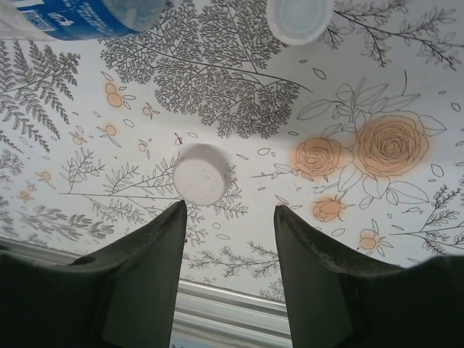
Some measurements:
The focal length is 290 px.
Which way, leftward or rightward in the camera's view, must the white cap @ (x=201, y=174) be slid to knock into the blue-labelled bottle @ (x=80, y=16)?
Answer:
leftward
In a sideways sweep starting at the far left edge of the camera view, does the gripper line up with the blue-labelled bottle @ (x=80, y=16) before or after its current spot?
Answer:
before
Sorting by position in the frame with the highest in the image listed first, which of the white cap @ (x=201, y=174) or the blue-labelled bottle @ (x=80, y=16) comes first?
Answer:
the blue-labelled bottle
